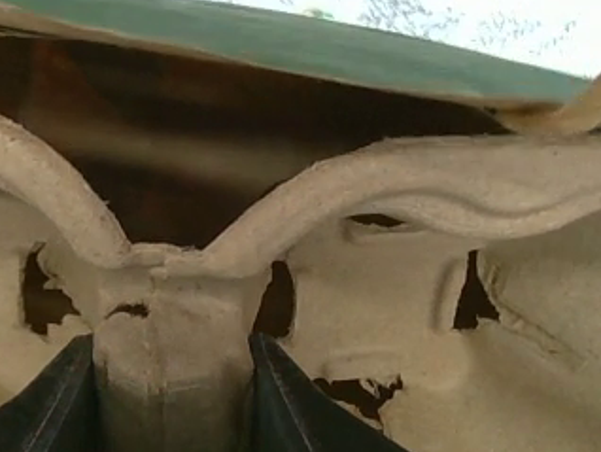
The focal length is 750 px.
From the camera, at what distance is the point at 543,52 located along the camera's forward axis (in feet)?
1.177

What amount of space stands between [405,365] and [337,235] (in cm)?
3.8

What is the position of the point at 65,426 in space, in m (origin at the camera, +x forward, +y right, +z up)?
(0.096, -0.032, -0.027)

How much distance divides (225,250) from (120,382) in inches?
1.06

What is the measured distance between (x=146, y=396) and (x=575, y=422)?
87 mm

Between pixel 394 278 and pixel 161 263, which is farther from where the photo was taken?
pixel 394 278

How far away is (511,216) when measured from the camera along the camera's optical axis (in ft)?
0.390

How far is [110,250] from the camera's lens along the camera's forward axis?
11.0 cm

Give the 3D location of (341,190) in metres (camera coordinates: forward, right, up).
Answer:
(0.112, 0.006, 0.005)

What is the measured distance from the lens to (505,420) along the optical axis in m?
0.160

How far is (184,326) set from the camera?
4.59 inches

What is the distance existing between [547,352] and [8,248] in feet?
0.361

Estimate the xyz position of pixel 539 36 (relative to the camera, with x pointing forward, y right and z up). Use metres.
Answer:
(0.358, 0.105, 0.085)

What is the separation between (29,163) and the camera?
104 millimetres

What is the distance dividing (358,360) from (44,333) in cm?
6.8

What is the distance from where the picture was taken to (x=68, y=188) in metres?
0.106

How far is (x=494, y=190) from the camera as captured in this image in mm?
116

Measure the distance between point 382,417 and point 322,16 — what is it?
0.795 ft

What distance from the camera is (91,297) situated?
12.5 cm
